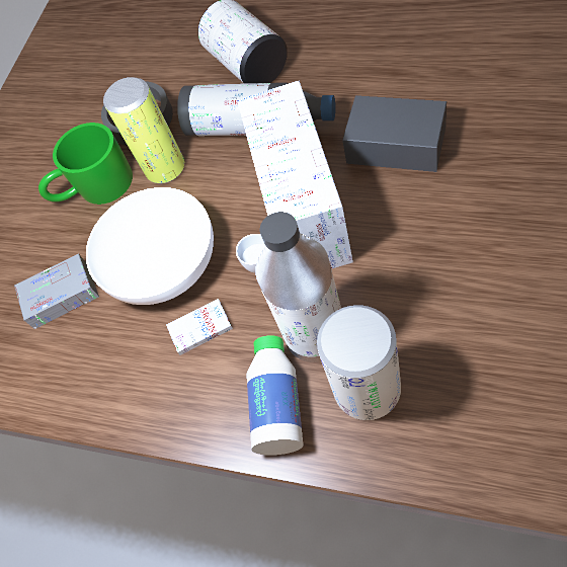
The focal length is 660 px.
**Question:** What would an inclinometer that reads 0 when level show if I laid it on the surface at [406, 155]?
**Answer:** 90 degrees

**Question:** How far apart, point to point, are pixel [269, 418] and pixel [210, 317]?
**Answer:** 154 mm

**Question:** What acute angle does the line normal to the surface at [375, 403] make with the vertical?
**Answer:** 90 degrees

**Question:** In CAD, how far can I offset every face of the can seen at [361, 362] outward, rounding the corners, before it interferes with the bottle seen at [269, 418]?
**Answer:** 33 mm

